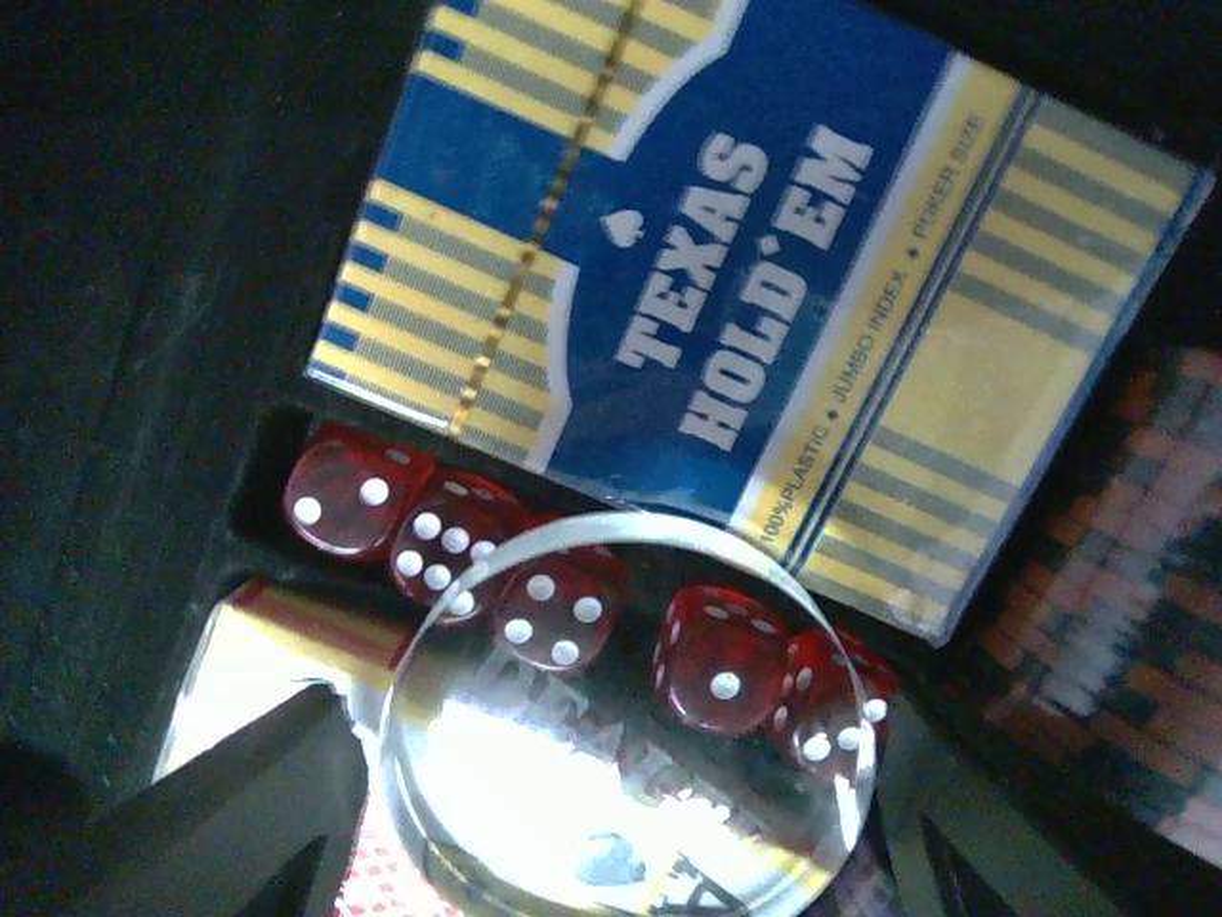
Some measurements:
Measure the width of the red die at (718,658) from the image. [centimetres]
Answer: 1.7 centimetres
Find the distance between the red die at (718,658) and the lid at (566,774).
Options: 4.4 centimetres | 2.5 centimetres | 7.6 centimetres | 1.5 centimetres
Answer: 2.5 centimetres
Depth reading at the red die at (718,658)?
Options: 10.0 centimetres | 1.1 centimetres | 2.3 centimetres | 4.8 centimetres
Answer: 10.0 centimetres
